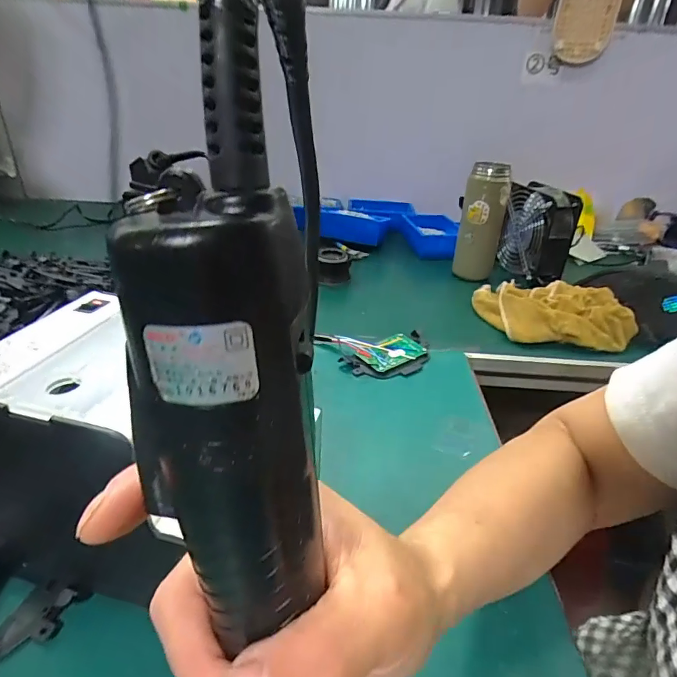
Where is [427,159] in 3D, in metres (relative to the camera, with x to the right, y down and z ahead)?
(0.252, -0.506, 1.267)

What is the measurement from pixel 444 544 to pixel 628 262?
879mm

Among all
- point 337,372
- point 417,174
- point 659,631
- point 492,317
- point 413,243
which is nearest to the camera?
point 659,631

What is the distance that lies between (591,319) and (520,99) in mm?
599

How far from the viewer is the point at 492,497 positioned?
0.238 m

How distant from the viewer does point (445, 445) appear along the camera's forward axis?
1.790 ft

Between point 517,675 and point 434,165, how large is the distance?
4.118ft

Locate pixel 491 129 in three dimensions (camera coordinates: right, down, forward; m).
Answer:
(0.363, -0.494, 1.064)

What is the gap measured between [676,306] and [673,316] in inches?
0.54

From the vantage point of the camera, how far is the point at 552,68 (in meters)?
0.866

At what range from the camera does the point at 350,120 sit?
1105mm

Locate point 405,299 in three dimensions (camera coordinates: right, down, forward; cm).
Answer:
(11.8, -6.8, 79.5)

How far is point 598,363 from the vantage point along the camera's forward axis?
55.4cm

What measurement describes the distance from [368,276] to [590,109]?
0.734 metres

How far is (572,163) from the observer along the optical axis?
1.241 metres

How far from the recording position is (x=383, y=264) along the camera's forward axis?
2.807 ft

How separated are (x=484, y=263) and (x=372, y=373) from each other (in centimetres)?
39.9

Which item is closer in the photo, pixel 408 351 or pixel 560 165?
pixel 408 351

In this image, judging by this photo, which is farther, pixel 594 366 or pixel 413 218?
pixel 413 218

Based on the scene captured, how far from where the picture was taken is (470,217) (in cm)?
73.5

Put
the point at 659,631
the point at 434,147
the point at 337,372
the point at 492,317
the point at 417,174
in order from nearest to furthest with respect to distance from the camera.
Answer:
the point at 659,631, the point at 337,372, the point at 492,317, the point at 434,147, the point at 417,174

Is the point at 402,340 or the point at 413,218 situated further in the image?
the point at 413,218

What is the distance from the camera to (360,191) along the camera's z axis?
1.477 m
